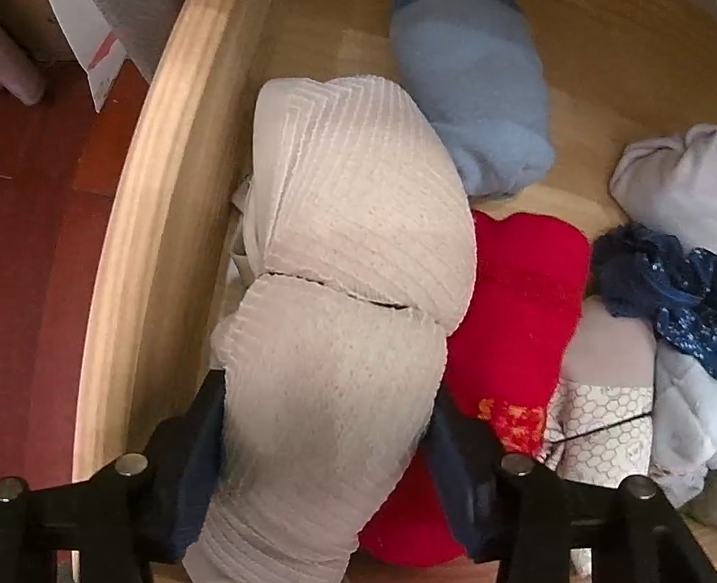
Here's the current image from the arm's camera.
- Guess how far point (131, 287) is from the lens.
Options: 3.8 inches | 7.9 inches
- 3.8 inches
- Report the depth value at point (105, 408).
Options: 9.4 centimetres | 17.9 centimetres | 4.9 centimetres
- 9.4 centimetres
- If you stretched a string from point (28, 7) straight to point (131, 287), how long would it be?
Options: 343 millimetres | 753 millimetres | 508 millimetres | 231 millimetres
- 508 millimetres
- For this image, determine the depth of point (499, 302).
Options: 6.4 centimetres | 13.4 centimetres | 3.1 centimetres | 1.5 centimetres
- 13.4 centimetres
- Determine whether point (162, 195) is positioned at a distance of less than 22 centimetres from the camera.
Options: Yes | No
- Yes
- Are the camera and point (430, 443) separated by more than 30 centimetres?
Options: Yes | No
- No
